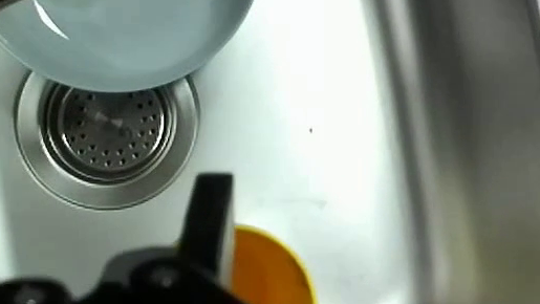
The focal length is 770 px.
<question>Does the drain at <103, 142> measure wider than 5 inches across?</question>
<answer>no</answer>
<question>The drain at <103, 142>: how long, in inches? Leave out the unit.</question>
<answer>4.5</answer>
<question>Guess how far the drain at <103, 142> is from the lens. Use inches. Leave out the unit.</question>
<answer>20.1</answer>
